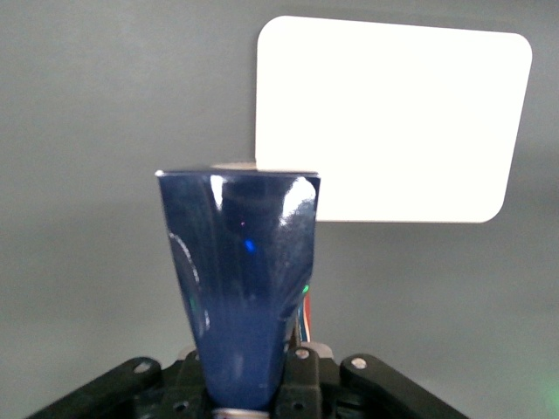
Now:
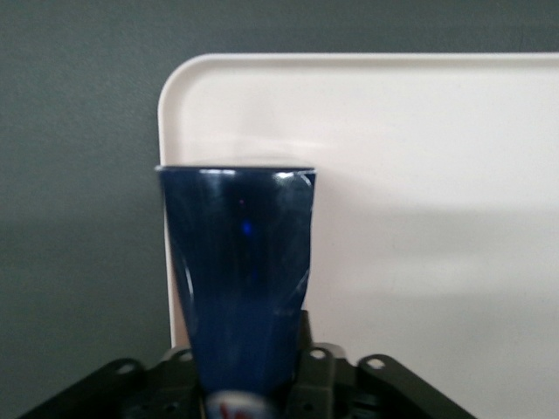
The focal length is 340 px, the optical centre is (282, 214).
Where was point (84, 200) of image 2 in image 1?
[167, 78]
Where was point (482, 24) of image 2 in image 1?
out of view
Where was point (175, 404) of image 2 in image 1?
on the gripper
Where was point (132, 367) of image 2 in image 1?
on the gripper
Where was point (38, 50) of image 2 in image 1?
out of view
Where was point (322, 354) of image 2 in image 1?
on the gripper
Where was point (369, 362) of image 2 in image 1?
on the gripper
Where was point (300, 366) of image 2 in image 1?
on the gripper
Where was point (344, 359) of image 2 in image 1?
on the gripper
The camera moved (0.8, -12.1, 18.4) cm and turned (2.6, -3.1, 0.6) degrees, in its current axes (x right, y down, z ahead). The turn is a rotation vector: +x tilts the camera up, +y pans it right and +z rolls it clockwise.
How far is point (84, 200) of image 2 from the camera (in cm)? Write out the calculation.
In image 1: (167, 78)
Lens distortion: small
With the camera's turn undone = (167, 78) rotated by (-2.6, 3.1, -0.6) degrees = (188, 99)
Disparity in x = 188 − 84 = 104 px
Pixels from centre = 188 − 282 = -94 px
Depth = (focal length × move right − pixels from centre × move ahead) / disparity = (340 × 0.8 − (-94) × 18.4) / 104 = (272 − (-1729.6)) / 104 = 2001.6 / 104 = 19.2 cm
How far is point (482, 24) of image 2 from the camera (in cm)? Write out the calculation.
In image 1: out of view, so can't triangulate
Depth ≈ 17.8 cm
